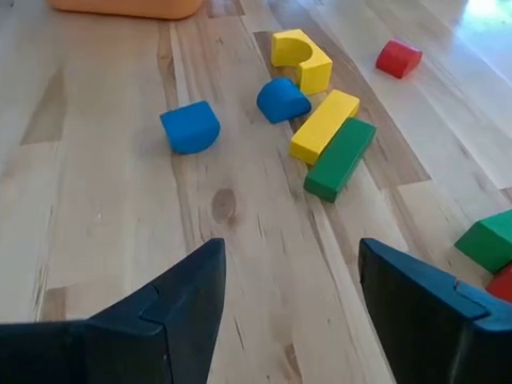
Q1. Would it be wrong to say the gripper is to the right of the yellow bar at [338, 107] in the wrist camera image?
A1. yes

Q2. If pixel rows were numbered from the bottom of the photo upward, which of the green bar at [332, 171] or the yellow arch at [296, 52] would sit on a higher-numbered row?
A2. the yellow arch

Q3. Would a sideways shift to the camera's left take the gripper toward or away from the yellow bar at [338, 107]?
A3. away from

